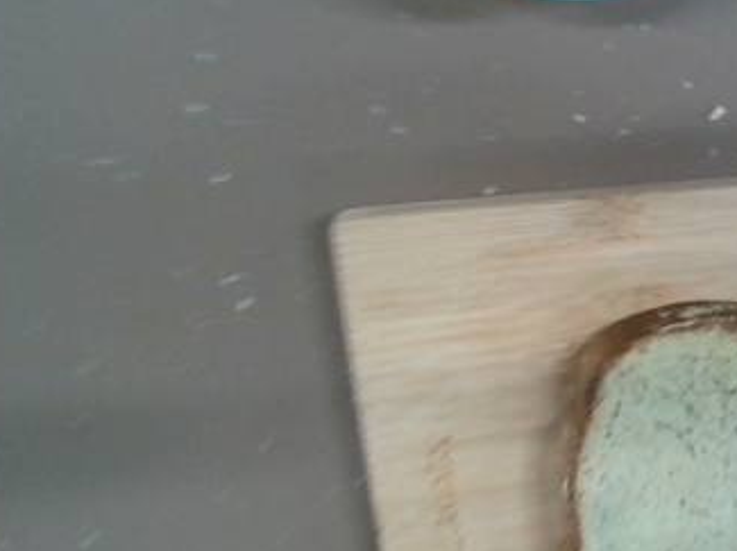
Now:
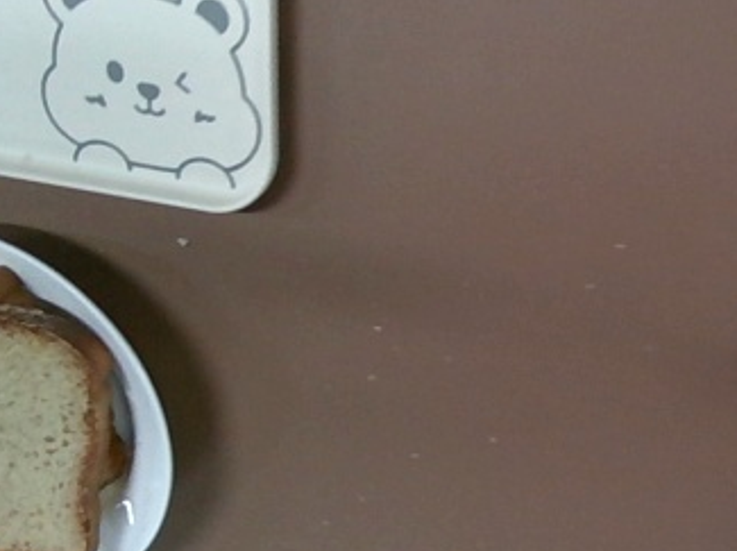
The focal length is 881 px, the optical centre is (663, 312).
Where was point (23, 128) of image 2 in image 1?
out of view
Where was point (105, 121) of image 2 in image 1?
out of view
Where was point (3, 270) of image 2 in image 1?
out of view
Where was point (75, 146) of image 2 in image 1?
out of view
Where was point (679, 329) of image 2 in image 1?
out of view
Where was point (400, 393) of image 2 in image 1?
out of view
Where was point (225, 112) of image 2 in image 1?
out of view
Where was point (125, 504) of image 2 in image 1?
out of view
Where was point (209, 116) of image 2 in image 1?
out of view
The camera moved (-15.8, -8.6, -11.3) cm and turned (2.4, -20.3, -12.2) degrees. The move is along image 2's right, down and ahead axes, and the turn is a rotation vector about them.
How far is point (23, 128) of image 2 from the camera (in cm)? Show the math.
Match in image 1: out of view, so can't triangulate
Depth ~ 45.1 cm
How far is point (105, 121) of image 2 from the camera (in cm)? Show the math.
Match in image 1: out of view, so can't triangulate
Depth ~ 44.4 cm
